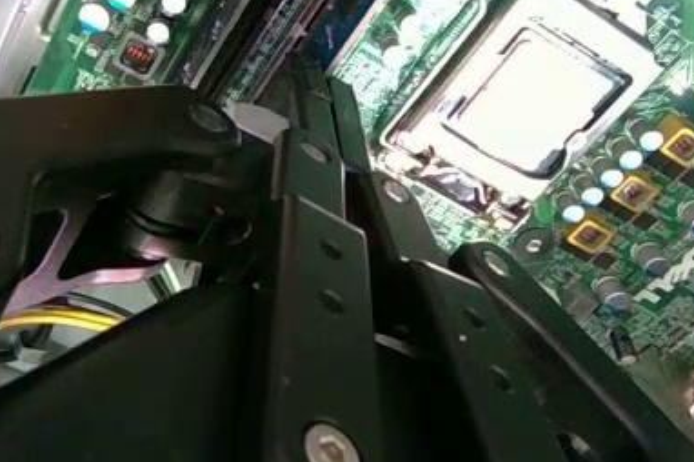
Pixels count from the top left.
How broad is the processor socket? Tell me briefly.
Something like 6.6 cm.
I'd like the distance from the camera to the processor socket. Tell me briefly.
Maybe 18.7 cm.
